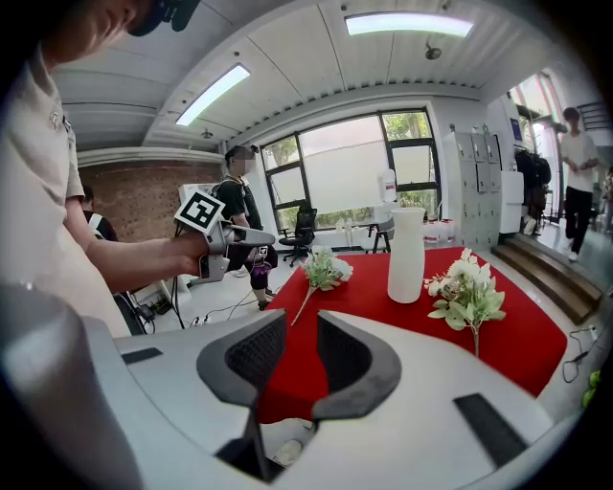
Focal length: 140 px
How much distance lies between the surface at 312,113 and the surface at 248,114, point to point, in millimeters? ~1184 mm
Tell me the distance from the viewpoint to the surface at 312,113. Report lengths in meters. ~2.19 m
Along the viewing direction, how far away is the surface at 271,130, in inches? ~100 in
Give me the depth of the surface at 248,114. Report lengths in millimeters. ~2054 mm
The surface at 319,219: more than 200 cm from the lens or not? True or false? true
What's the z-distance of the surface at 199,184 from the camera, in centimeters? ~249 cm
